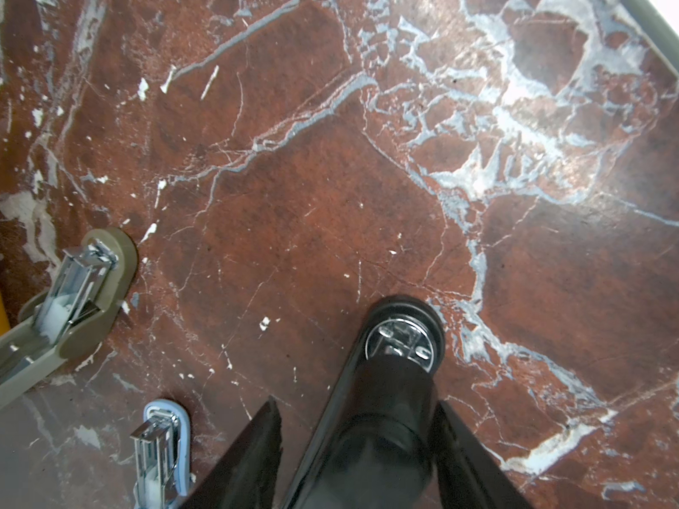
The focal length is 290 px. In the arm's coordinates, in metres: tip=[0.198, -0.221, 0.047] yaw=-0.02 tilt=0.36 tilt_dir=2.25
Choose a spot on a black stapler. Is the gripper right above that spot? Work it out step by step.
Black stapler: at (403, 311)
Going straight down, the gripper lands at: (375, 351)
Error right in the image ≈ 0.014 m
Error up in the image ≈ 0.023 m
Image right, in the arm's axes = (cos(yaw), sin(yaw)) = (cos(-0.02), sin(-0.02)) = (1.000, -0.020)
Image up, in the arm's axes = (-sin(yaw), cos(yaw)) = (0.020, 1.000)
Move = error right × image right + error up × image up = 0.014 × (1.000, -0.020) + 0.023 × (0.020, 1.000) = (0.014, 0.023) m
Goal = tip + move = (0.198, -0.221) + (0.014, 0.023) = (0.212, -0.198) m
Distance to move = √(0.014² + 0.023²) = 0.027 m
Lined up (within 0.02 m)? 0.027 ≥ 0.02, so no
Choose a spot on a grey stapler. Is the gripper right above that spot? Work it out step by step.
Grey stapler: at (74, 299)
Going straight down, the gripper lands at: (375, 351)
Error right in the image ≈ -0.146 m
Error up in the image ≈ 0.020 m
Image right, in the arm's axes = (cos(yaw), sin(yaw)) = (cos(-0.02), sin(-0.02)) = (1.000, -0.020)
Image up, in the arm's axes = (-sin(yaw), cos(yaw)) = (0.020, 1.000)
Move = error right × image right + error up × image up = -0.146 × (1.000, -0.020) + 0.020 × (0.020, 1.000) = (-0.146, 0.023) m
Goal = tip + move = (0.198, -0.221) + (-0.146, 0.023) = (0.052, -0.198) m
Distance to move = √((-0.146)² + 0.023²) = 0.148 m
Lined up (within 0.02 m)? 0.148 ≥ 0.02, so no
